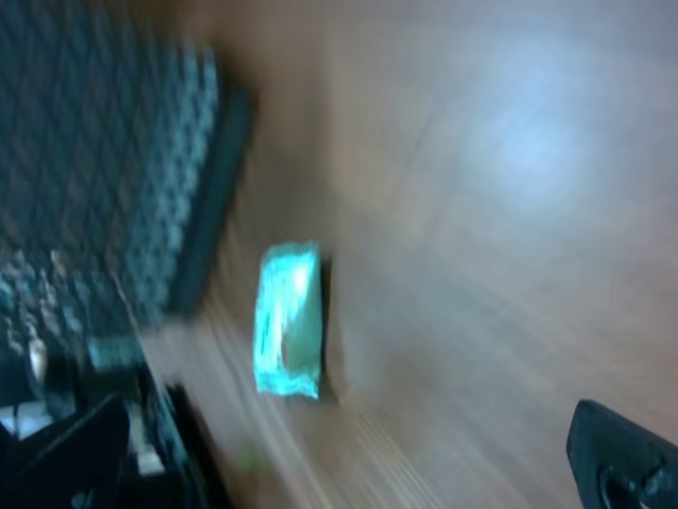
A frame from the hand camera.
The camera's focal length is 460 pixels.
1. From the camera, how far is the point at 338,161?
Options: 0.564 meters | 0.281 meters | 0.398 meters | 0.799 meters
0.398 meters
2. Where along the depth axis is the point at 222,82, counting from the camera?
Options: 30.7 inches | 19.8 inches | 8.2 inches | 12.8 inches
19.8 inches
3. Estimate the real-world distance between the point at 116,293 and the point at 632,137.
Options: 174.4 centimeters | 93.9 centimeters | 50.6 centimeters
50.6 centimeters
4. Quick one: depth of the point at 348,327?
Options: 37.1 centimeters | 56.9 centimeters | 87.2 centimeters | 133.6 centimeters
37.1 centimeters
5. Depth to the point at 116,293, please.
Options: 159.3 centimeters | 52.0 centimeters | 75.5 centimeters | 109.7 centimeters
52.0 centimeters
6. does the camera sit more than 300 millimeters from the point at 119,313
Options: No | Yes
Yes
